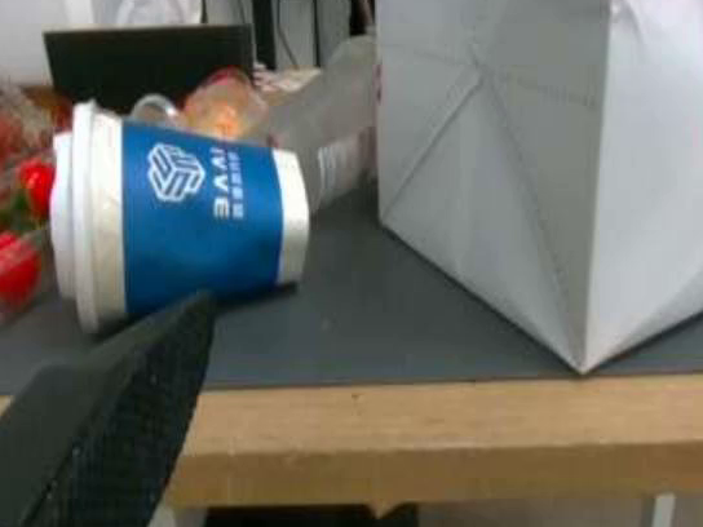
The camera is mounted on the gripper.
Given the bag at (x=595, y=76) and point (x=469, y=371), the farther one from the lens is point (x=469, y=371).
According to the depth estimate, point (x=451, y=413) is 0.247 m from the camera.
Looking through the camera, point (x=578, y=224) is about 0.244 m away.
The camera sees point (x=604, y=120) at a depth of 0.227 m.
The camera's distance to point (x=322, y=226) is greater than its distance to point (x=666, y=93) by 0.183 m.
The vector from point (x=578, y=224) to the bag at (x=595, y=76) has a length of 0.044 m.
